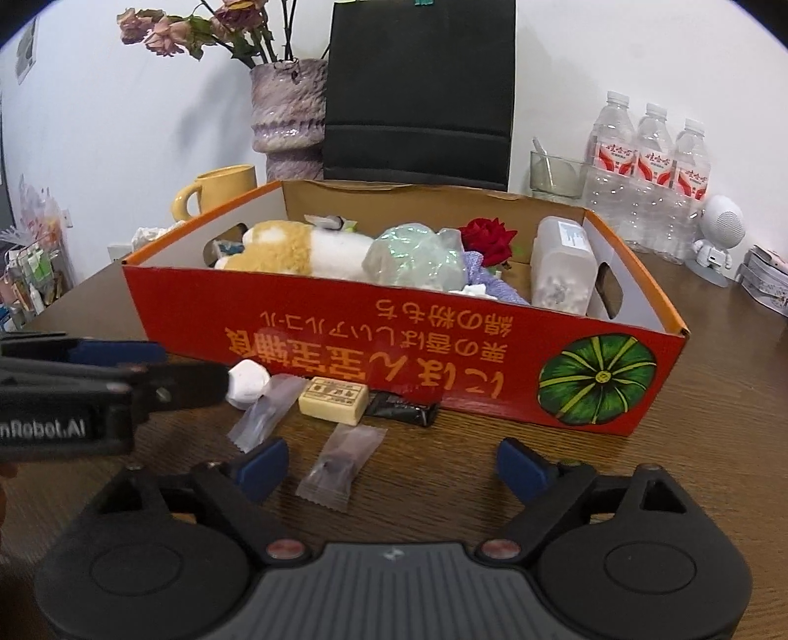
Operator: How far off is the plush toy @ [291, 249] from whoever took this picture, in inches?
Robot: approximately 9.5 in
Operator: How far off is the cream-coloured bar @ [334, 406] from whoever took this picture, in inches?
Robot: approximately 7.0 in
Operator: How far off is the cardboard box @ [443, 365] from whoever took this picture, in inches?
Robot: approximately 6.7 in
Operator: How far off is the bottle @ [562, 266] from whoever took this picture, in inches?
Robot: approximately 9.0 in
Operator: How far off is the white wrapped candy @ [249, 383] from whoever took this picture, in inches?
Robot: approximately 7.3 in
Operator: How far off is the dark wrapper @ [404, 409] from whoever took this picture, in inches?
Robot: approximately 7.2 in
